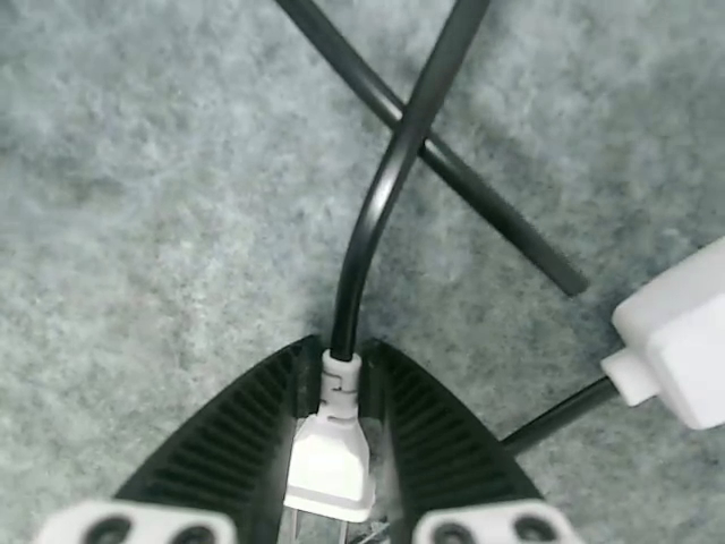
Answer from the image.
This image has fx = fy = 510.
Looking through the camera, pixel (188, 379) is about 0.122 m away.
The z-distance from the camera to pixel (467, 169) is 0.104 m.
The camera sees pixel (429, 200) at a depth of 0.108 m.
